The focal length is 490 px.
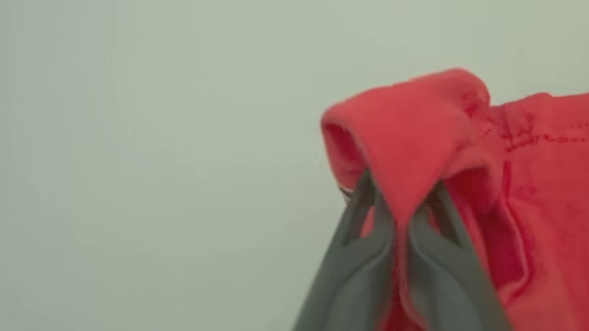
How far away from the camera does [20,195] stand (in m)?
0.479

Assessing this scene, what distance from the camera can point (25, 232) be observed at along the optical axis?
0.494 meters

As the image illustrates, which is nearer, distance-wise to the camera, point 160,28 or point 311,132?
point 160,28

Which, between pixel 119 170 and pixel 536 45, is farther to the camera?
pixel 536 45

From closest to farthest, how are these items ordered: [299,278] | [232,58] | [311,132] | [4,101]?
[4,101], [232,58], [311,132], [299,278]

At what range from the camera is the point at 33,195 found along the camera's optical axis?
1.585 feet

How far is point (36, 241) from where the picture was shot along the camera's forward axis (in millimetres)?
501

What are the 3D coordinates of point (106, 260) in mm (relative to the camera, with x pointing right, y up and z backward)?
(-182, -92, -538)

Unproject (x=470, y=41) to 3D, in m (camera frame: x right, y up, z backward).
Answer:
(0.248, 0.176, -0.644)

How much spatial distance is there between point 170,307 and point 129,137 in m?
0.207

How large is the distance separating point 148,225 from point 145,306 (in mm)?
98

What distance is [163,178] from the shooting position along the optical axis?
1.742ft

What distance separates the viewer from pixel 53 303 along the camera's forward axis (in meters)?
0.531

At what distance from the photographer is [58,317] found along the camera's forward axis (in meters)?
0.538

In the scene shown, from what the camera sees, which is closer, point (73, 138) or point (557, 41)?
point (73, 138)

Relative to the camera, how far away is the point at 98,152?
19.38 inches

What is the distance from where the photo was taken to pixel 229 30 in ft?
1.624

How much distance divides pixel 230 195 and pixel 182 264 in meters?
0.090

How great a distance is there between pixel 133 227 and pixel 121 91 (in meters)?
0.142

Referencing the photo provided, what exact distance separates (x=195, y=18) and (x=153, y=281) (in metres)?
0.283

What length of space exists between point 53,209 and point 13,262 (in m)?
0.058

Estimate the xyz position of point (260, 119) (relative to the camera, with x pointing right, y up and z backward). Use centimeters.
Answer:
(-3.5, 5.1, -55.2)

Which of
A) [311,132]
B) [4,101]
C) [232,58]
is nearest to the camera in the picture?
[4,101]
